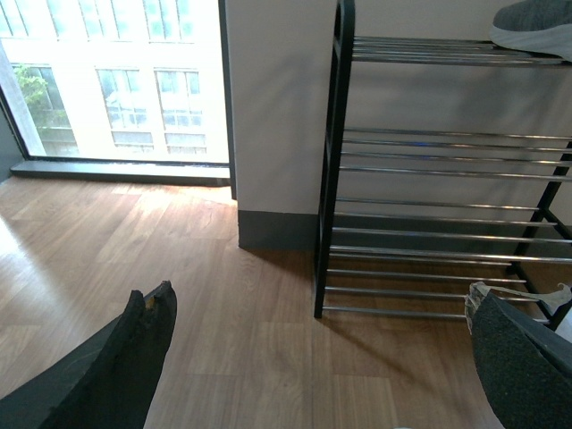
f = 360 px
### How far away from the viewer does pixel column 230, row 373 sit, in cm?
64.1cm.

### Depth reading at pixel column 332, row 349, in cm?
68.3cm.

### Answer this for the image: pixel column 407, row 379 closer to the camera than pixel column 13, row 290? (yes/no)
Yes.

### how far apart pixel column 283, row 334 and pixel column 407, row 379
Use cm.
24.1cm.

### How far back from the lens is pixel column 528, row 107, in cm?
66.7cm.

